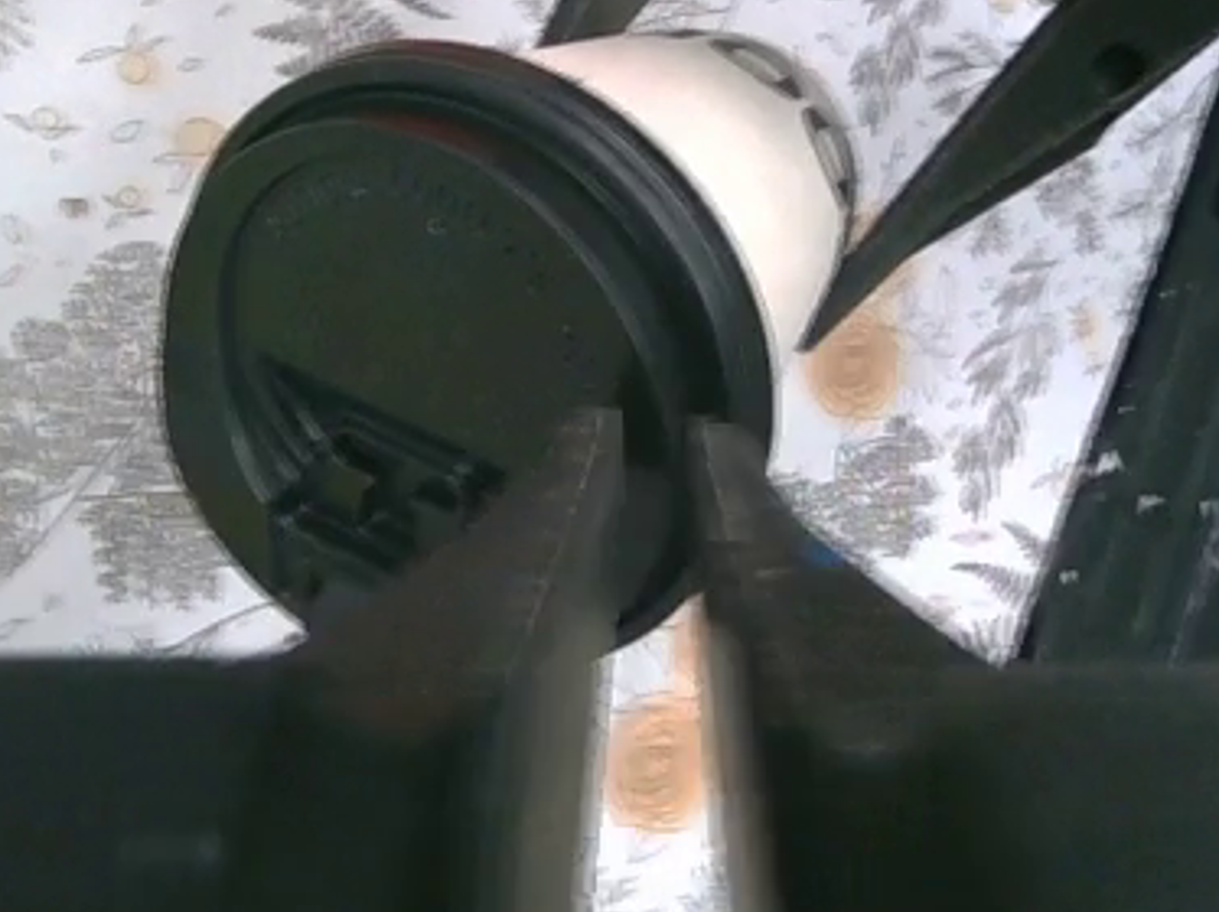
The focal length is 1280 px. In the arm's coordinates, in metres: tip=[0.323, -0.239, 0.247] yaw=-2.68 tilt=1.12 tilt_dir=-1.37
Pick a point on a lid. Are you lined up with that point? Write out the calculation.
Lid: at (438, 255)
Spot straight below the gripper: (650, 446)
Offset right in the picture ≈ -0.023 m
Offset up in the picture ≈ 0.023 m
Picture right, in the arm's axes = (cos(yaw), sin(yaw)) = (cos(-2.68), sin(-2.68)) = (-0.895, -0.445)
Picture up, in the arm's axes = (-sin(yaw), cos(yaw)) = (0.445, -0.895)
Move = offset right · picture right + offset up · picture up = -0.023 · (-0.895, -0.445) + 0.023 · (0.445, -0.895) = (0.031, -0.010) m
Goal = tip + move = (0.323, -0.239) + (0.031, -0.010) = (0.354, -0.249) m
Distance to move = √(0.031² + (-0.010)²) = 0.033 m
Lined up (within 0.02 m)? 0.033 ≥ 0.02, so no
